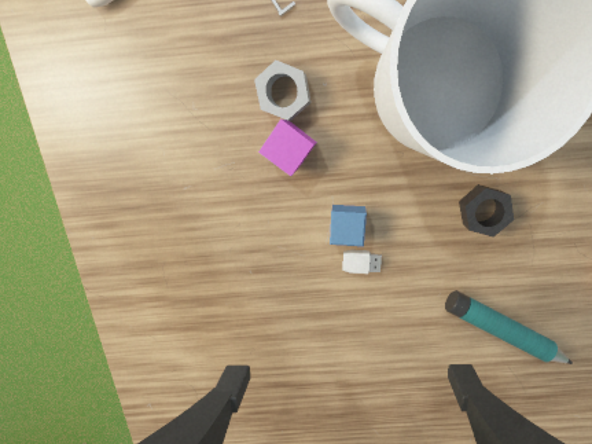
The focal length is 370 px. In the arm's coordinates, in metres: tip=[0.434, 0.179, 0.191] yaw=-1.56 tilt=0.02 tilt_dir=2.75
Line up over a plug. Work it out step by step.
Plug: at (361, 261)
Where the gripper would land: (349, 264)
Offset right in the image ~ 0.009 m
Offset up in the image ~ 0.002 m
Image right, in the arm's axes = (cos(yaw), sin(yaw)) = (cos(-1.56), sin(-1.56)) = (0.011, -1.000)
Image up, in the arm's axes = (-sin(yaw), cos(yaw)) = (1.000, 0.011)
Move = offset right * image right + offset up * image up = 0.009 * (0.011, -1.000) + 0.002 * (1.000, 0.011) = (0.002, -0.009) m
New position = tip + move = (0.434, 0.179) + (0.002, -0.009) = (0.436, 0.170) m
Length of the move = sqrt(0.002**2 + (-0.009)**2) = 0.009 m
Lined up before moving (within 0.02 m)? 0.009 < 0.02, so yes
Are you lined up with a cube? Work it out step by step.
Cube: at (348, 226)
Where the gripper would land: (349, 264)
Offset right in the image ~ -0.002 m
Offset up in the image ~ 0.034 m
Image right, in the arm's axes = (cos(yaw), sin(yaw)) = (cos(-1.56), sin(-1.56)) = (0.011, -1.000)
Image up, in the arm's axes = (-sin(yaw), cos(yaw)) = (1.000, 0.011)
Move = offset right * image right + offset up * image up = -0.002 * (0.011, -1.000) + 0.034 * (1.000, 0.011) = (0.034, 0.002) m
New position = tip + move = (0.434, 0.179) + (0.034, 0.002) = (0.468, 0.181) m
Length of the move = sqrt(0.034**2 + 0.002**2) = 0.034 m
Lined up (within 0.02 m)? 0.034 >= 0.02, so no
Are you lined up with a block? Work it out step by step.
Block: at (287, 146)
Where the gripper would land: (349, 264)
Offset right in the image ~ -0.040 m
Offset up in the image ~ 0.089 m
Image right, in the arm's axes = (cos(yaw), sin(yaw)) = (cos(-1.56), sin(-1.56)) = (0.011, -1.000)
Image up, in the arm's axes = (-sin(yaw), cos(yaw)) = (1.000, 0.011)
Move = offset right * image right + offset up * image up = -0.040 * (0.011, -1.000) + 0.089 * (1.000, 0.011) = (0.089, 0.041) m
New position = tip + move = (0.434, 0.179) + (0.089, 0.041) = (0.523, 0.220) m
Length of the move = sqrt(0.089**2 + 0.041**2) = 0.098 m
Lined up (within 0.02 m)? 0.098 >= 0.02, so no
